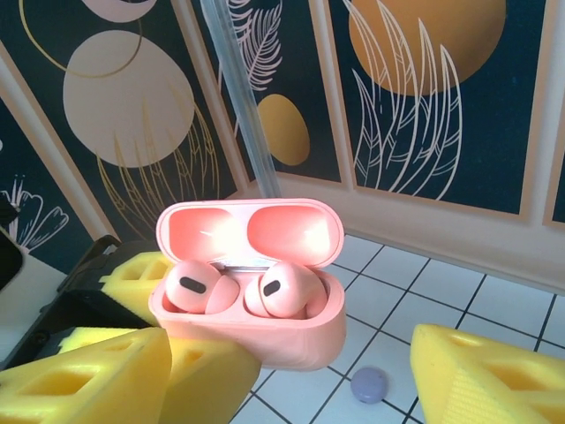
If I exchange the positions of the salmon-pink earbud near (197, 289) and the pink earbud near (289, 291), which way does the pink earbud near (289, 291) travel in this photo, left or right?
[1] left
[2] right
1
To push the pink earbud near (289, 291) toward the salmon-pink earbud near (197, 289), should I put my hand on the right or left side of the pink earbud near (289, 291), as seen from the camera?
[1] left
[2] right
2
